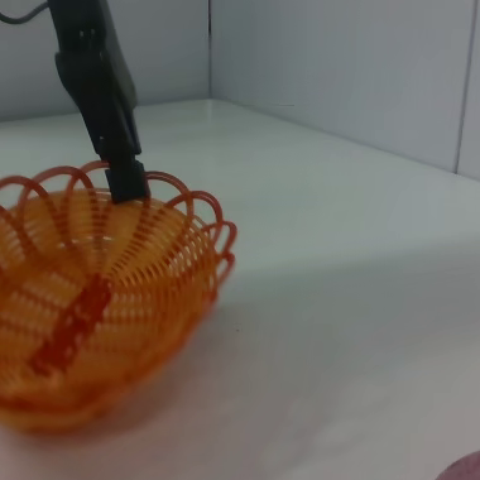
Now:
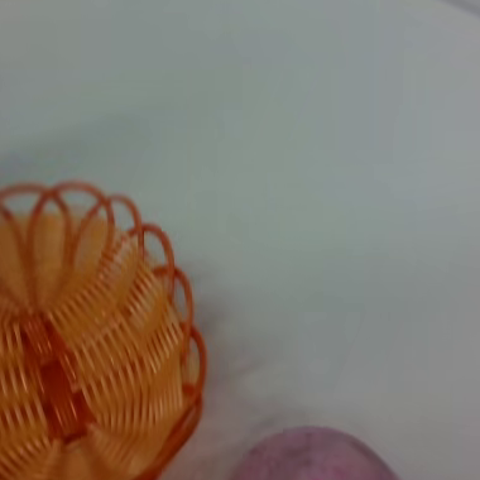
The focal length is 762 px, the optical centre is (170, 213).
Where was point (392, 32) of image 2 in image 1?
[457, 208]
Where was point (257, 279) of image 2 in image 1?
[377, 368]
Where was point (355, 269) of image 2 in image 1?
[479, 366]
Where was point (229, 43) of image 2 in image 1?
[302, 206]
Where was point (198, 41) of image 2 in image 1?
[272, 203]
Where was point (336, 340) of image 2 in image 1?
[477, 419]
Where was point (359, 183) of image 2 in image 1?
[461, 305]
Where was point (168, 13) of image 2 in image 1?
[239, 184]
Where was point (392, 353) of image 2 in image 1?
out of view
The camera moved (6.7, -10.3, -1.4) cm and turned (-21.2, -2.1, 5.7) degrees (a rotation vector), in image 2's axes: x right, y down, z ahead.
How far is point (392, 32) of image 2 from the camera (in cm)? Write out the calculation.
In image 1: (457, 208)
Lens distortion: small
With the camera's turn undone = (457, 208) rotated by (21.2, 2.1, -5.7) degrees = (498, -125)
Disparity in y = -125 - 32 = -157 px
Pixels from centre = -125 - 213 = -338 px
Depth = (focal length * move down - pixels from centre * move ahead) / disparity = (762 * (-10.3) - (-338) * (-1.4)) / (-157) = (-7848.6 - 473.2) / (-157) = -8321.8 / (-157) = 53.0 cm
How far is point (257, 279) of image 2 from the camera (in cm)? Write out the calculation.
In image 1: (377, 368)
Lens distortion: small
With the camera's turn undone = (377, 368) rotated by (21.2, 2.1, -5.7) degrees = (408, 60)
Disparity in y = 60 - 279 = -219 px
Pixels from centre = 60 - 213 = -153 px
Depth = (focal length * move down - pixels from centre * move ahead) / disparity = (762 * (-10.3) - (-153) * (-1.4)) / (-219) = (-7848.6 - 214.2) / (-219) = -8062.8 / (-219) = 36.8 cm
